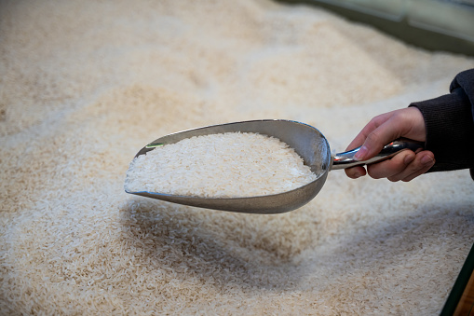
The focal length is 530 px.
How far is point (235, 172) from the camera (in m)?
0.55
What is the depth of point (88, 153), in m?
0.66
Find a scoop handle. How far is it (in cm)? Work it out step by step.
Location: (381, 156)
Edge pixels: (331, 164), (423, 143)
Size in the image = sqrt((423 - 331)^2 + (164 - 143)^2) = 94 px
Physical size ≈ 9.8 cm
Depth = focal length * physical size / size in the image = 530 * 9.8 / 94 = 55.3 cm
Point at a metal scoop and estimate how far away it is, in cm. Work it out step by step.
Location: (296, 142)
Edge pixels: (128, 192), (422, 147)
Size in the image = sqrt((422 - 128)^2 + (192 - 147)^2) = 297 px
Physical size ≈ 31.6 cm
Depth = focal length * physical size / size in the image = 530 * 31.6 / 297 = 56.4 cm
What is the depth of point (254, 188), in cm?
53.3
